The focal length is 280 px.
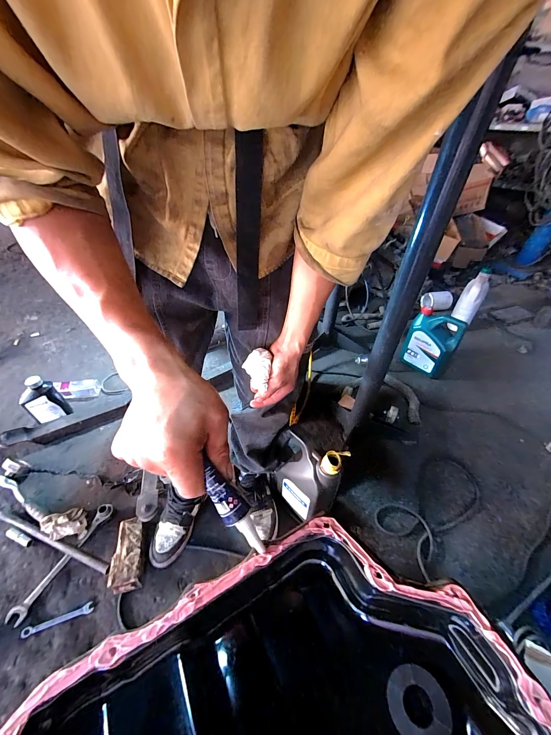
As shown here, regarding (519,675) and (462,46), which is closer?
(462,46)

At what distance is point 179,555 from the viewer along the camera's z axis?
0.754 m

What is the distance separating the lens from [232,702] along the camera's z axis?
0.777 feet

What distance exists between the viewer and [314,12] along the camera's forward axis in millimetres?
158

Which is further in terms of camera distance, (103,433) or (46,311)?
(46,311)

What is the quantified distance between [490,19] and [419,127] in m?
0.063

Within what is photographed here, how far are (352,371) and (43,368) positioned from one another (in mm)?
1510

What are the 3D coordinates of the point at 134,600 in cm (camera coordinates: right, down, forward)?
(-34.9, 57.6, 68.5)

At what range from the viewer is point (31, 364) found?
1.352 m

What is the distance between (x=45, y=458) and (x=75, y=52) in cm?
118.9

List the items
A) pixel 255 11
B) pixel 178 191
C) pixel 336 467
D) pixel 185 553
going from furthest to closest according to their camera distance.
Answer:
pixel 185 553 → pixel 336 467 → pixel 178 191 → pixel 255 11

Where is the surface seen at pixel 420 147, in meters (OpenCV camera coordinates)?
(0.112, -0.170, 0.214)

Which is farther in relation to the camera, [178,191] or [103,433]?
[103,433]

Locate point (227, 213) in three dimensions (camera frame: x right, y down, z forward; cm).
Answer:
(-6.4, -20.4, 36.6)

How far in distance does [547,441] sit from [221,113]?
1.512 m

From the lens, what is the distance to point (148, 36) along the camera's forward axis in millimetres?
169

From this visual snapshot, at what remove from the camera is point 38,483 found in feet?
2.993

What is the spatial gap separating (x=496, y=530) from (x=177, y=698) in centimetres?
101.0

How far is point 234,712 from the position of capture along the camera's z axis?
0.763ft

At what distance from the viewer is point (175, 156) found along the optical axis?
0.325 meters

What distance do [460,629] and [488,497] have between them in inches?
36.20

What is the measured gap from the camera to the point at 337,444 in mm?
1053

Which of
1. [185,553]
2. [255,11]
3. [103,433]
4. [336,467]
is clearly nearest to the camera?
[255,11]
